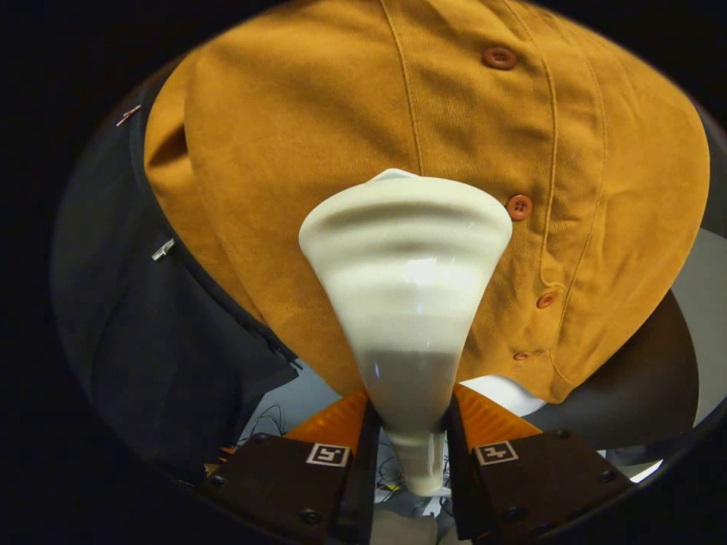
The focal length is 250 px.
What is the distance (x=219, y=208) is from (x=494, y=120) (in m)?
0.14

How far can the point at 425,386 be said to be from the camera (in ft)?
0.33

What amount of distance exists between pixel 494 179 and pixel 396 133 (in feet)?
0.16

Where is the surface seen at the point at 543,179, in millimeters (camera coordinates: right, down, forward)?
(78, -51, 83)

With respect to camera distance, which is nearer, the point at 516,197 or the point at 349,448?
the point at 349,448

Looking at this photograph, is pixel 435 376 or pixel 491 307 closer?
pixel 435 376

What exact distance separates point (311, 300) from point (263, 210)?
6.7cm

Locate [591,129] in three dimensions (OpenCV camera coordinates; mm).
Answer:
(99, -83, 58)

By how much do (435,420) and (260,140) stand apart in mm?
178

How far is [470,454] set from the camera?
58 millimetres

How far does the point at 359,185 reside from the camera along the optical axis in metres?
0.10

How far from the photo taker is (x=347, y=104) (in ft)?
0.27

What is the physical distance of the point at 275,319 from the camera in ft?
0.52

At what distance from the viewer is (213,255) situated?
149mm

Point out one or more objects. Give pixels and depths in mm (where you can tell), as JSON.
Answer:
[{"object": "steamer", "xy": [407, 302]}, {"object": "dark garment", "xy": [142, 334]}, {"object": "mustard shirt", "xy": [316, 143], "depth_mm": 95}]

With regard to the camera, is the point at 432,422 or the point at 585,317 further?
the point at 585,317

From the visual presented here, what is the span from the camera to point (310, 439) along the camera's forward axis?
7.8 cm

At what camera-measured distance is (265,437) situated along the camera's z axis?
0.07m
